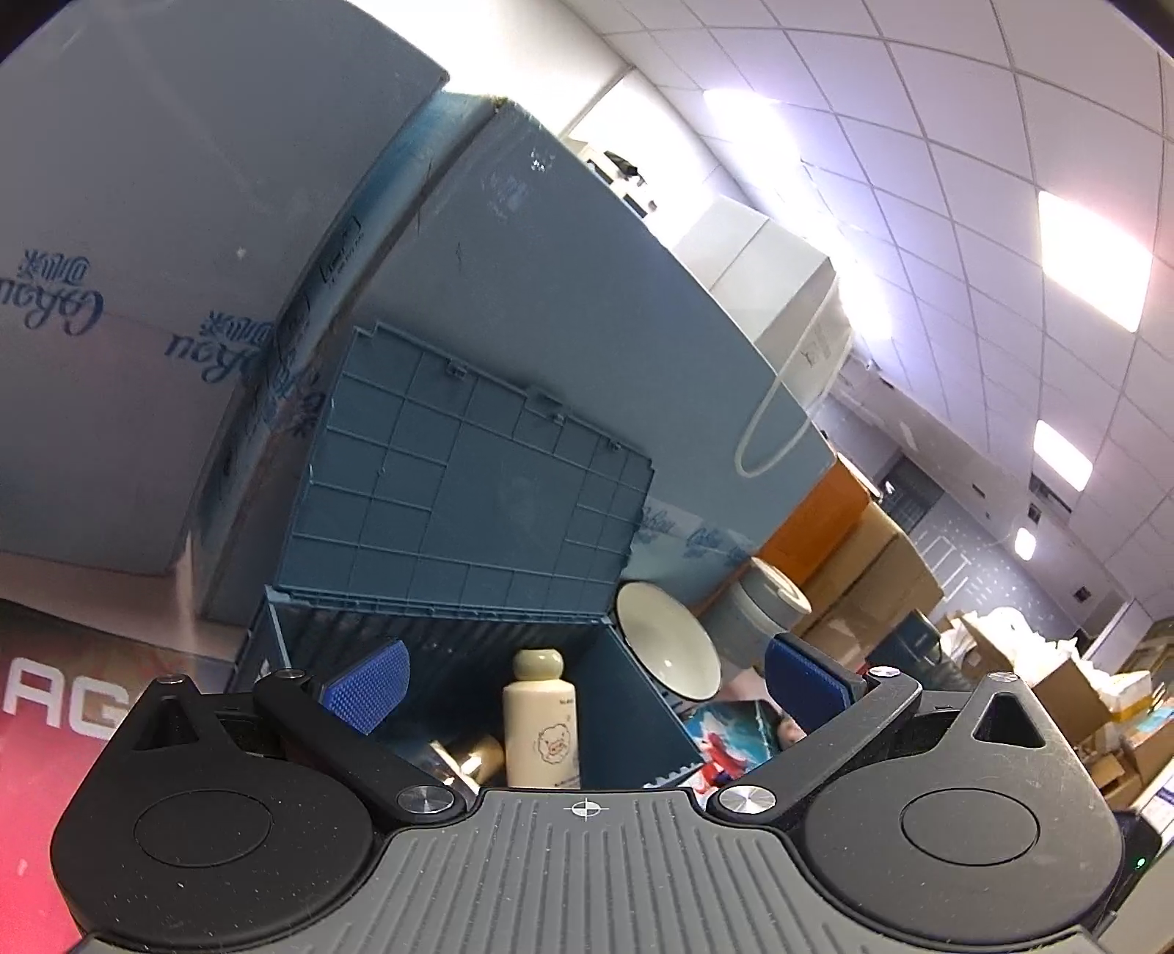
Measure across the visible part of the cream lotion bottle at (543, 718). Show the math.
Real size ≈ 3.9 cm
Edge pixels: (503, 721), (577, 717)
Apparent size = sqrt((577 - 503)^2 + (721 - 717)^2) = 74 px
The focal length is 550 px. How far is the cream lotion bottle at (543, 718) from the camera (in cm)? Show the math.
Distance from the camera = focal length * real size / apparent size = 550 * 3.9 / 74 = 29.0 cm
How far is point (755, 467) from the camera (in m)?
0.412
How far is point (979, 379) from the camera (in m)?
3.471
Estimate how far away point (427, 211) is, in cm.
16.5
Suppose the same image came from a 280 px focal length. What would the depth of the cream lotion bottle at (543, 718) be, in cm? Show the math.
Distance from the camera = focal length * real size / apparent size = 280 * 3.9 / 74 = 14.8 cm
